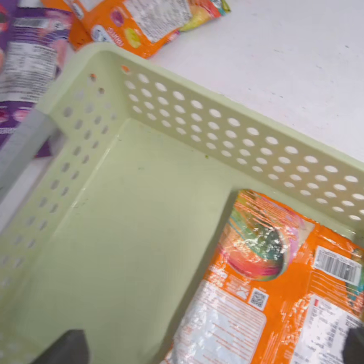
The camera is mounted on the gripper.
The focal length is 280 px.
<question>Tell me how far into the scene the basket located at (255, 149) sits, measured from the camera. I need it in centimetres.</question>
<answer>21.9</answer>
<question>Which object lies further away from the lens, the orange bag located at (267, 299) or the spot at (301, 144)?</question>
<answer>orange bag located at (267, 299)</answer>
<question>Estimate the distance from the camera to the spot at (307, 291). I need it in centimetres.</question>
<answer>22.2</answer>
<question>Next, the distance between the spot at (195, 270) and the basket located at (255, 149). I need it in centimetres.</question>
<answer>10.7</answer>
<question>How far off is the spot at (86, 169) from whoever took this picture, in centimetres?</question>
<answer>26.1</answer>
<question>does the spot at (195, 270) exceed 37 cm in distance from the camera
Yes or no?</question>
<answer>no</answer>
<question>how far apart the spot at (96, 36) and the orange bag located at (267, 299)
I need it in centimetres.</question>
<answer>28.4</answer>
<question>How far does the camera sit from the spot at (146, 352), in centimetres?</question>
<answer>22.6</answer>
